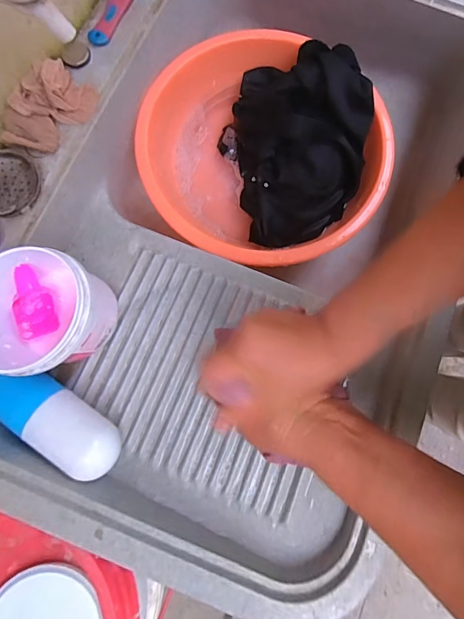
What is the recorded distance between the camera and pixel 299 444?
35.3cm

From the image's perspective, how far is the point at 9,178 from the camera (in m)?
0.481

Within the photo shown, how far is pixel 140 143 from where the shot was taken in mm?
546

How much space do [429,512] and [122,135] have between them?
57.9cm

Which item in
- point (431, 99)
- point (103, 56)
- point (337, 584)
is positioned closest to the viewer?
point (337, 584)

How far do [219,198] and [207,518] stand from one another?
0.434 m

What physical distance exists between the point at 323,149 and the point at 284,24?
31.1 cm

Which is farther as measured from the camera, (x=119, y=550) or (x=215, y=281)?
(x=215, y=281)

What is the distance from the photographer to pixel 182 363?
0.529m

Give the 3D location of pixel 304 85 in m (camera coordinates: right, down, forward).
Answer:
(0.100, -0.313, 0.504)

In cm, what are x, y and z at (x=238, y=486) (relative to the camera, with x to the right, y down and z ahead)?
(1.3, 18.4, 49.6)

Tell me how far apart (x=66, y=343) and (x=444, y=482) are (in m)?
0.361

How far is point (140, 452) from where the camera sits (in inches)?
20.60

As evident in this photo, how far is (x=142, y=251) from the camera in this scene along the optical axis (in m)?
0.558

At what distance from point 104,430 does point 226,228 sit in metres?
0.331

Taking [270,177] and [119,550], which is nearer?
[119,550]

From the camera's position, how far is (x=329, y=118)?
1.744ft

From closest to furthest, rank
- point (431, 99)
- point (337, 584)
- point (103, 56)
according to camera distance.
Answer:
point (337, 584) → point (103, 56) → point (431, 99)

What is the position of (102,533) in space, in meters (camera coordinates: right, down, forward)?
(-0.119, 0.204, 0.463)

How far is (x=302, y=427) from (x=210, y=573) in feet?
0.645

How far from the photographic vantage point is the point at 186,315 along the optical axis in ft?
1.740

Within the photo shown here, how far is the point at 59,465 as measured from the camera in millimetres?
488
